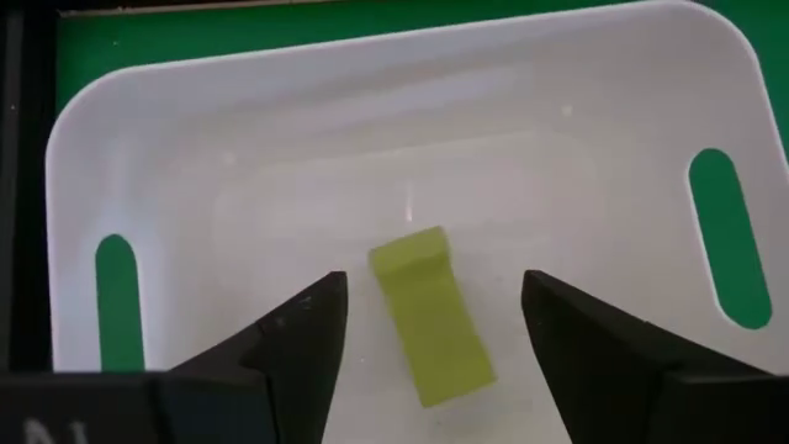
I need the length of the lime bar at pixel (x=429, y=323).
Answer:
I'd guess 0.068 m.
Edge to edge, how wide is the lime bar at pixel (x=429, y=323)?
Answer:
The lime bar at pixel (x=429, y=323): about 0.029 m.
